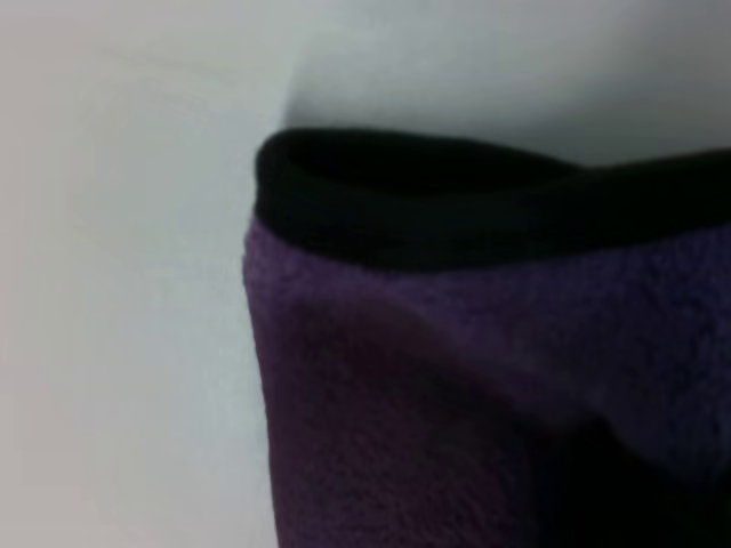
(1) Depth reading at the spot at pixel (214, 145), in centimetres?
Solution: The picture puts the spot at pixel (214, 145) at a depth of 11.4 cm.
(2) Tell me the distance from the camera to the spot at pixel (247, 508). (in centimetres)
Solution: The spot at pixel (247, 508) lies at roughly 14.5 cm from the camera.
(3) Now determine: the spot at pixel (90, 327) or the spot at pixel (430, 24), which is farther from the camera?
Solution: Between the spot at pixel (90, 327) and the spot at pixel (430, 24), the more distant from the lens is the spot at pixel (90, 327).
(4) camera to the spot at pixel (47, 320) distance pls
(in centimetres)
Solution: The z-distance from the camera to the spot at pixel (47, 320) is 13.0 cm.
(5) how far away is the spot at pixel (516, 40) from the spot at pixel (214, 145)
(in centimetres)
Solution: Between the spot at pixel (214, 145) and the spot at pixel (516, 40), the distance is 5.1 cm.
